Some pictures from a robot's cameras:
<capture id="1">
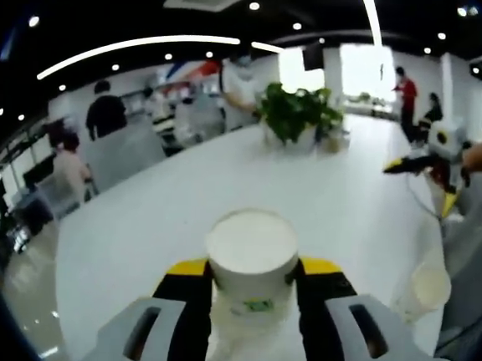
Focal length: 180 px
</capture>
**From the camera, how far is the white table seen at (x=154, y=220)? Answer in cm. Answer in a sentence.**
The range from the camera to the white table seen at (x=154, y=220) is 45.4 cm.

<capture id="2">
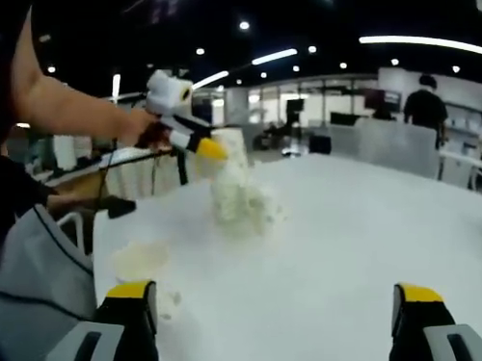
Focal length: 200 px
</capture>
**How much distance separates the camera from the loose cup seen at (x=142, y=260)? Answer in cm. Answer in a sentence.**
The camera is separated from the loose cup seen at (x=142, y=260) by 19.7 cm.

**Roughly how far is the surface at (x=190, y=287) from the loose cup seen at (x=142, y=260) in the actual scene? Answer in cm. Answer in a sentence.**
The distance from the surface at (x=190, y=287) to the loose cup seen at (x=142, y=260) is 10.0 cm.

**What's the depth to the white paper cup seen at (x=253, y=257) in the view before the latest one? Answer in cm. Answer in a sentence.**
The scene depth at the white paper cup seen at (x=253, y=257) in the view before the latest one is 8.3 cm.

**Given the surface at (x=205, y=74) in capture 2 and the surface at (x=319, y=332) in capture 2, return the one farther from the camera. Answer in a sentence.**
Comparing the surface at (x=319, y=332) in capture 2 and the surface at (x=205, y=74) in capture 2, the more distant object is the surface at (x=205, y=74) in capture 2.

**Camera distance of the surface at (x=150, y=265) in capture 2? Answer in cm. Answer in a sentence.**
The surface at (x=150, y=265) in capture 2 appears at a camera distance of 18.9 cm.

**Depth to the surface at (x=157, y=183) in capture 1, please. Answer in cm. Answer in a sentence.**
Along the camera's viewing axis, the surface at (x=157, y=183) in capture 1 is 68.0 cm out.

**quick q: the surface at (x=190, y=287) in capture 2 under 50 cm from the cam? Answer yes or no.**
Yes.

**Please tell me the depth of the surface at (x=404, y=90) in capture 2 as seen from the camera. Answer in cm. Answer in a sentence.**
The camera is separated from the surface at (x=404, y=90) in capture 2 by 322.6 cm.

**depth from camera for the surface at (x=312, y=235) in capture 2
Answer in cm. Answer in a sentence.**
The distance between the lens and the surface at (x=312, y=235) in capture 2 is 37.1 cm.

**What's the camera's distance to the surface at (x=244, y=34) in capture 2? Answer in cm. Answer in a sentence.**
The distance from the camera to the surface at (x=244, y=34) in capture 2 is 331.2 cm.

